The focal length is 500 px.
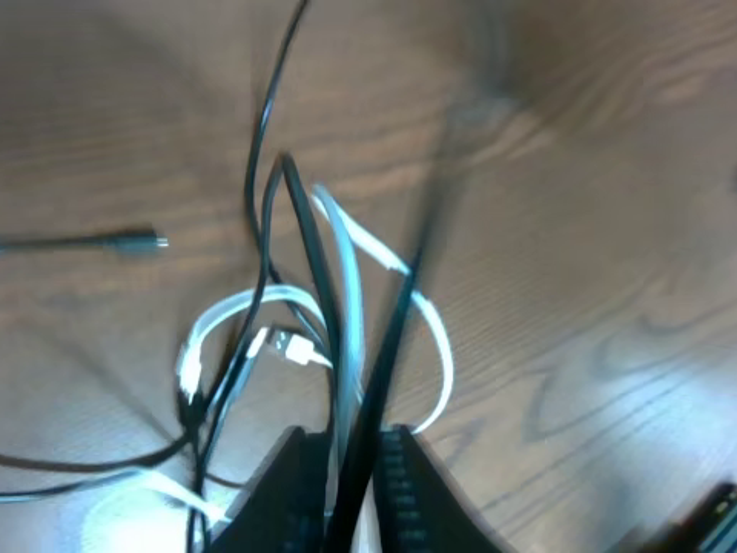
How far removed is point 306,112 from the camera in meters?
0.337

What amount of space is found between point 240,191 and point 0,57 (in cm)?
14.2

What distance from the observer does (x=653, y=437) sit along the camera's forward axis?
47.3 cm

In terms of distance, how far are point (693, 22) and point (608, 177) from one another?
255 mm

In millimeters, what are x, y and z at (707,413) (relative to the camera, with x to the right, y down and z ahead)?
(345, 140, 516)

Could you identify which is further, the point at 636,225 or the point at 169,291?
the point at 636,225

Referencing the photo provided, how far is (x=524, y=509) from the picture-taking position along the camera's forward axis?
39.5 centimetres

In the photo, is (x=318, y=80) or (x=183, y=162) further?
(x=318, y=80)

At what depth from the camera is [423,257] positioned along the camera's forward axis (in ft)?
1.216

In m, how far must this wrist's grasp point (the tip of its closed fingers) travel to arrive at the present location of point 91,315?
0.225

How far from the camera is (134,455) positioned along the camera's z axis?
0.270 m

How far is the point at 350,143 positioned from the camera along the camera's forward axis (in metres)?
0.351

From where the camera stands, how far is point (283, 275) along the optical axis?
319 millimetres

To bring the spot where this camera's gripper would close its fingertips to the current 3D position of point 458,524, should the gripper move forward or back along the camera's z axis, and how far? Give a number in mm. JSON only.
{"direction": "back", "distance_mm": 35}

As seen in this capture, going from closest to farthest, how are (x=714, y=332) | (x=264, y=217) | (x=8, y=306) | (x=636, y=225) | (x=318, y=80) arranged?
(x=8, y=306) → (x=264, y=217) → (x=318, y=80) → (x=636, y=225) → (x=714, y=332)

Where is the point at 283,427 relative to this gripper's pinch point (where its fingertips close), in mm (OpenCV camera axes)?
(-49, 61, 215)

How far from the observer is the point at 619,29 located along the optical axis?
0.505 metres

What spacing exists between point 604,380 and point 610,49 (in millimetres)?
320

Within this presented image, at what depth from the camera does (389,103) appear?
368mm

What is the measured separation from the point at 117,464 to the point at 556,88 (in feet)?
1.480

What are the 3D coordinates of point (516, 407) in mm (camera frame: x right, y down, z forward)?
(117, 104, 400)

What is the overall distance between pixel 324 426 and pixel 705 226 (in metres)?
0.473

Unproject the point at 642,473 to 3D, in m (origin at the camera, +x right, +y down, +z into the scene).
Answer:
(0.251, 0.181, 0.462)

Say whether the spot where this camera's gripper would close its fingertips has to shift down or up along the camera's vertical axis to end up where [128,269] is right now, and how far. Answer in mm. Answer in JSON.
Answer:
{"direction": "up", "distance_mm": 38}

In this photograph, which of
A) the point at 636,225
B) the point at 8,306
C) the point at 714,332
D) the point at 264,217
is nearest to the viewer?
the point at 8,306

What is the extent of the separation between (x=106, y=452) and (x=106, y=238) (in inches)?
4.59
